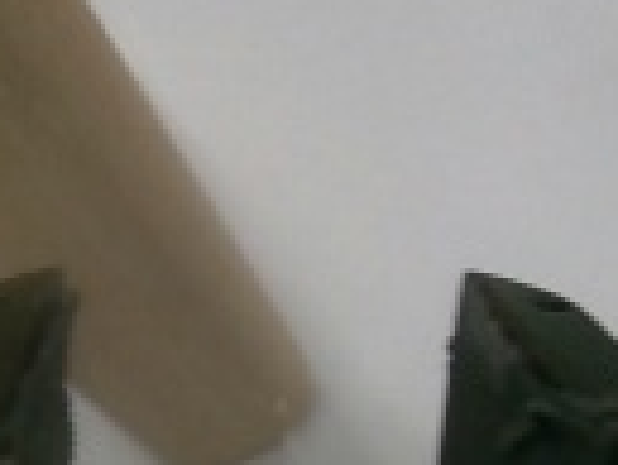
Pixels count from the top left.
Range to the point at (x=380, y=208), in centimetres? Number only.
23.6

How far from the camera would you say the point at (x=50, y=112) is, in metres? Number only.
0.103

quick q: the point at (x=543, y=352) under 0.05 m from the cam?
No

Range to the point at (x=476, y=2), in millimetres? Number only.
286

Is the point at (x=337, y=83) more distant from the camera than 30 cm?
No

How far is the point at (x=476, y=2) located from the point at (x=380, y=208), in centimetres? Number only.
7.9

